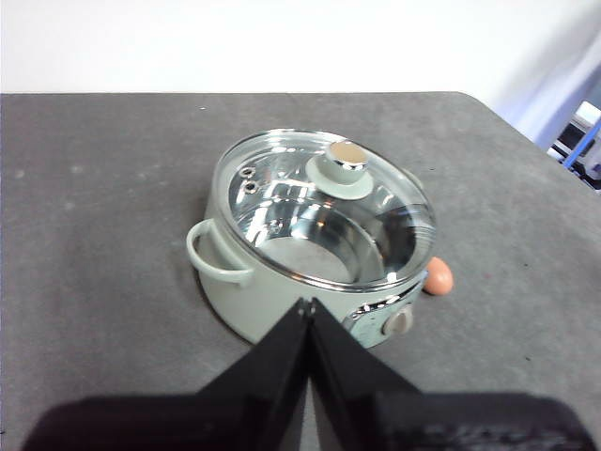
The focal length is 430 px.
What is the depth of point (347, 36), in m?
0.861
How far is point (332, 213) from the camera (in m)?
0.552
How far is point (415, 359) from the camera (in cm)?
49.2
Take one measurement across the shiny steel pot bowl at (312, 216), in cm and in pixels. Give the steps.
Physical size: about 24.6 cm
Edge pixels: (189, 232), (433, 241)
Size in pixels = sqrt((433 - 189)^2 + (241 - 232)^2) = 244 px
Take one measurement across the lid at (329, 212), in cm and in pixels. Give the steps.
Physical size: about 23.0 cm
Edge pixels: (219, 163), (428, 257)
Size in pixels = sqrt((428 - 219)^2 + (257 - 163)^2) = 229 px
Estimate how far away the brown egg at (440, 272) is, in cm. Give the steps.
Physical size: about 4.5 cm
Edge pixels: (437, 294), (442, 260)
Size in pixels = sqrt((442 - 437)^2 + (294 - 260)^2) = 34 px
Distance from the camera = focal length * physical size / size in pixels = 430 * 4.5 / 34 = 56.9 cm
